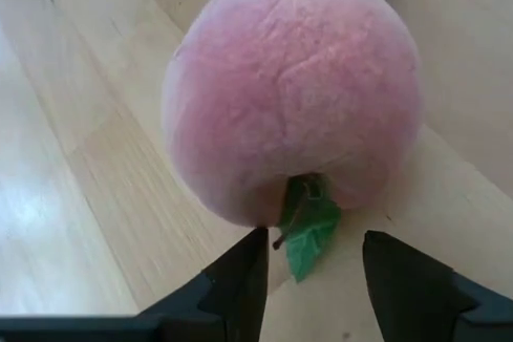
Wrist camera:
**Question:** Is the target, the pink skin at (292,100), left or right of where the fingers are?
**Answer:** left

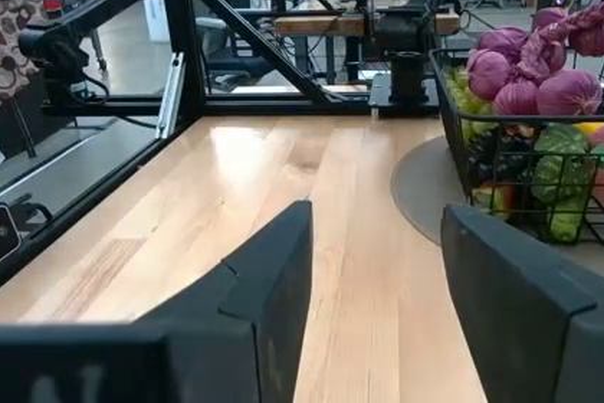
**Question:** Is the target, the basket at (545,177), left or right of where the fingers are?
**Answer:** right

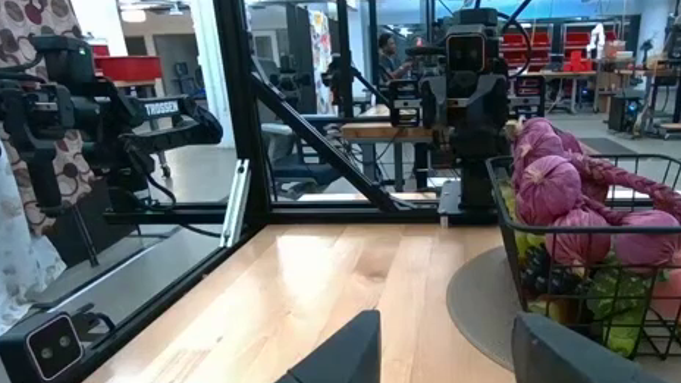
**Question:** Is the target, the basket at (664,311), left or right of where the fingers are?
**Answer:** right

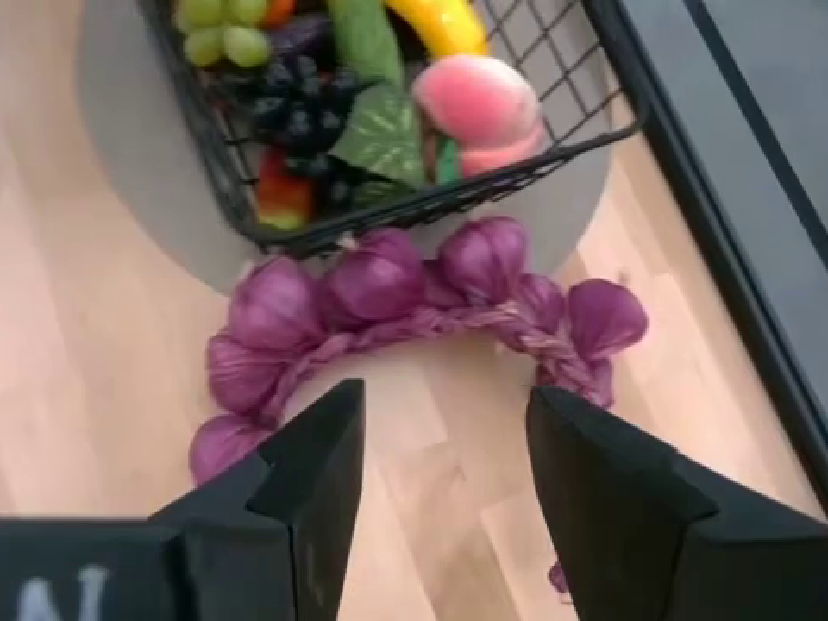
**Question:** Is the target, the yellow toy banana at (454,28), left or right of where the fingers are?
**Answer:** right

